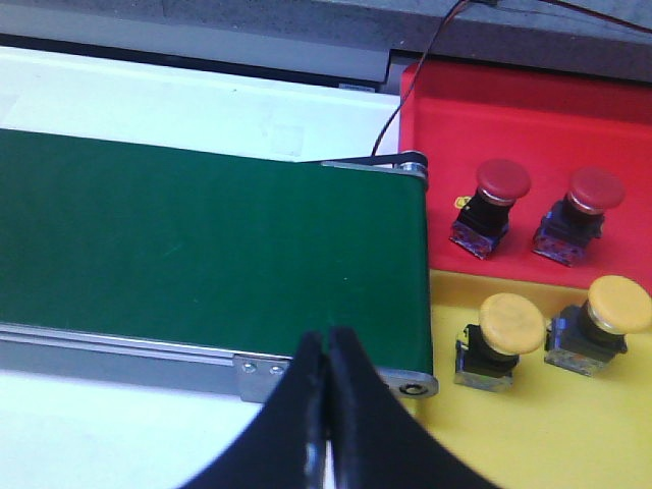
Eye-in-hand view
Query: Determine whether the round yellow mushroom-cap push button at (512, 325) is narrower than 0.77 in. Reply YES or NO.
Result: NO
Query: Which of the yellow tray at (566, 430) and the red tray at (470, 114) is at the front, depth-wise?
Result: Should be the yellow tray.
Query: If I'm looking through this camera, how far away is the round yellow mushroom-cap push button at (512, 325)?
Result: 11.4 in from the camera.
